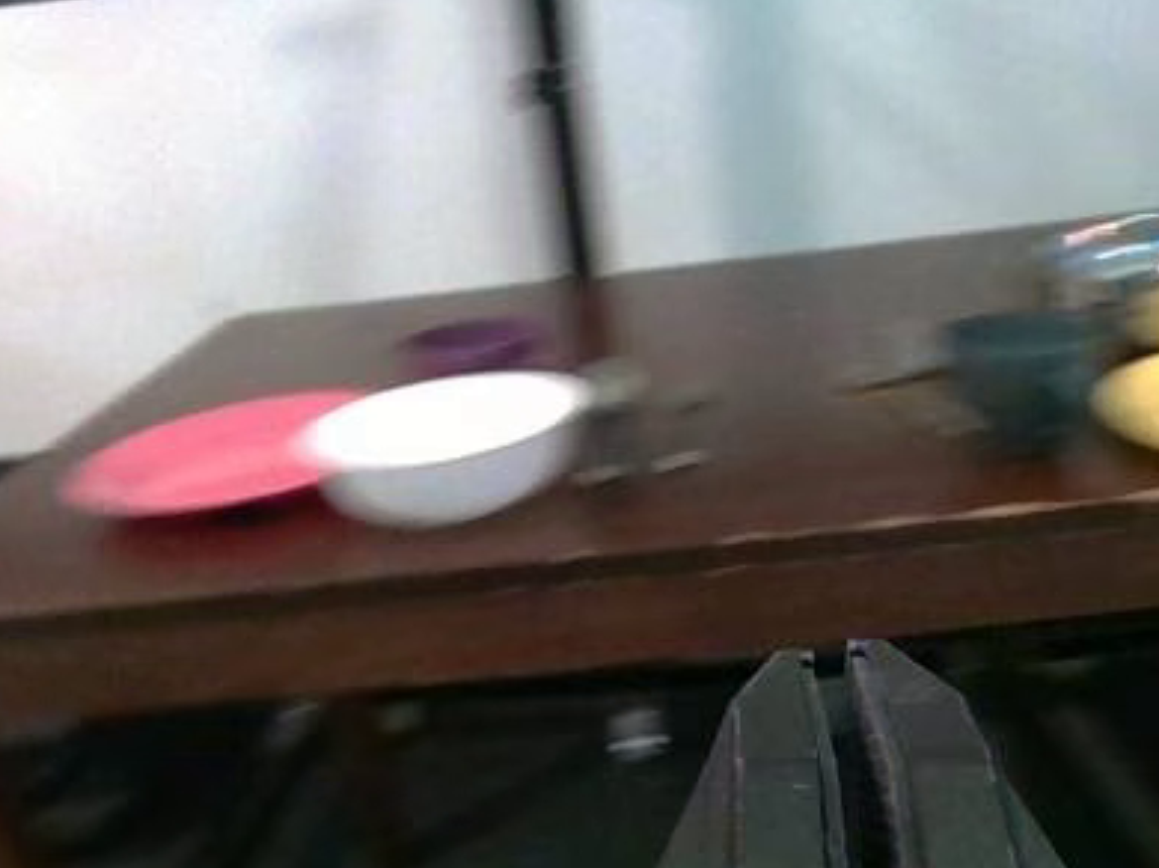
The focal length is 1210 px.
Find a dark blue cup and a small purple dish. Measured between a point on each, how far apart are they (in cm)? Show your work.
Dark blue cup: pixel (1038, 393), depth ≈ 60.6 cm
Small purple dish: pixel (476, 337), depth ≈ 76.7 cm
Difference across the image ≈ 31.7 cm
Depth difference = 76.7 − 60.6 = 16.1 cm
Total distance = √(difference across the image² + depth difference²) = √(31.7² + 16.1²) = 35.6 cm
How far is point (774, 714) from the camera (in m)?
0.09
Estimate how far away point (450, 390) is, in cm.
68.7
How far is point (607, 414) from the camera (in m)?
0.74
